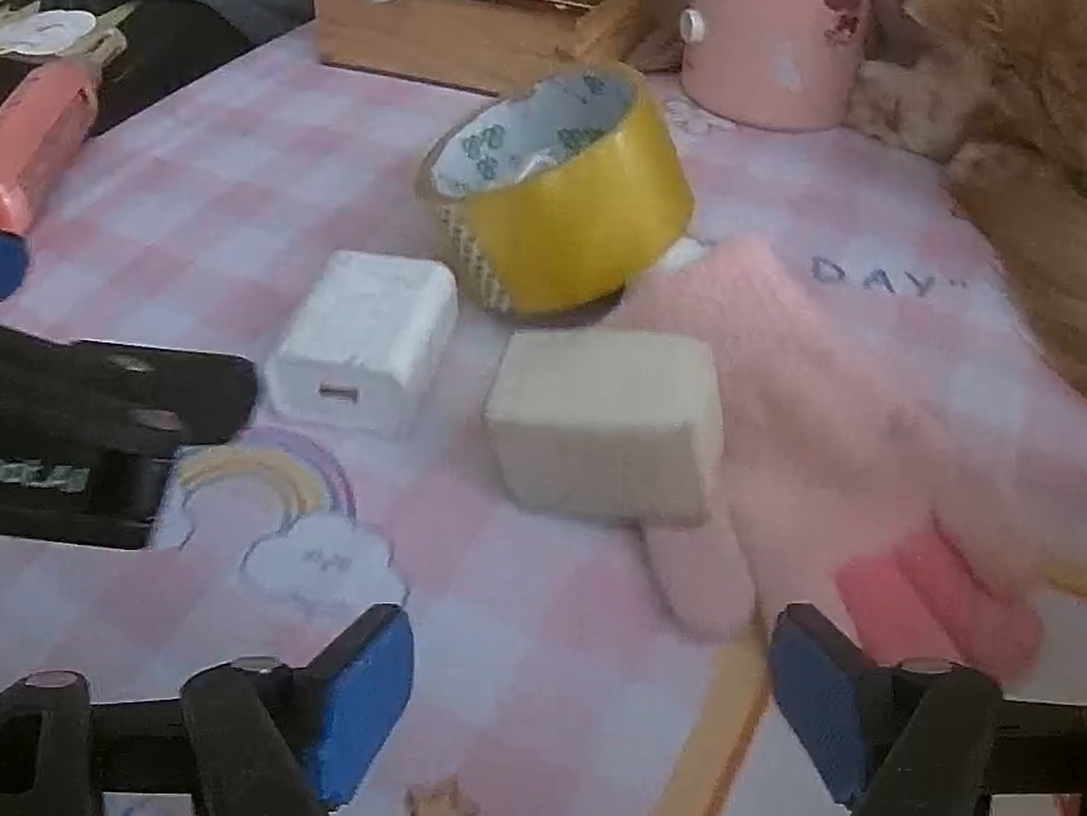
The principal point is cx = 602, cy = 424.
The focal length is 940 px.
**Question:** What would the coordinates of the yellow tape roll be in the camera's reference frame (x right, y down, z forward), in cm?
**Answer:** -0.6, -5.7, 25.6

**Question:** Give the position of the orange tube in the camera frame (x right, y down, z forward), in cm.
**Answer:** -22.7, -10.0, 31.3

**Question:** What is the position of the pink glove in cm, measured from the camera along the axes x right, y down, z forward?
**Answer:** 6.1, 0.8, 23.7

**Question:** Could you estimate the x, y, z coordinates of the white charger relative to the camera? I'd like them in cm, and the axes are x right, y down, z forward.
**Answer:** -6.0, -1.6, 25.2

